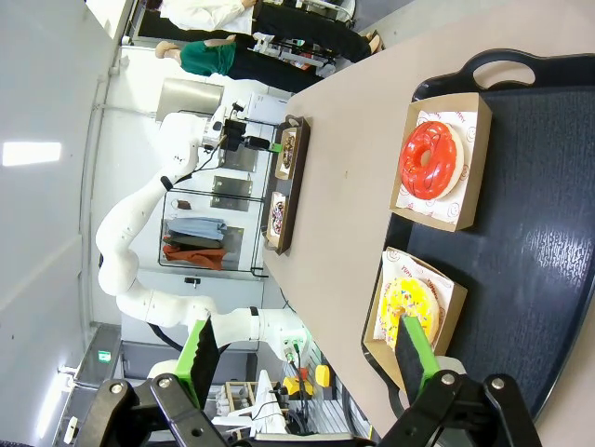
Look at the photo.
The spot at pixel <372, 384> vs the spot at pixel <482, 108>: is the first one nearer the camera? Answer: no
Which of the spot at pixel <59, 15> and the spot at pixel <154, 30> is at the front, depth-wise? Reply in plain English. Answer: When the spot at pixel <59, 15> and the spot at pixel <154, 30> are compared by distance to the camera, the closer is the spot at pixel <59, 15>.
Camera distance of the spot at pixel <140, 17>? Reply in plain English. Answer: The scene depth at the spot at pixel <140, 17> is 3.53 metres.
Depth estimate for the spot at pixel <45, 393>, please. Reply in plain English. Answer: In camera coordinates, the spot at pixel <45, 393> has a depth of 2.42 metres.
camera to the spot at pixel <470, 311> distance pls
Reply in plain English. Answer: The distance between the lens and the spot at pixel <470, 311> is 0.31 metres.
Work out how far the spot at pixel <372, 384> is from the spot at pixel <470, 311>. Reply in plain English. Answer: A string stretched from the spot at pixel <372, 384> to the spot at pixel <470, 311> would measure 0.22 metres.
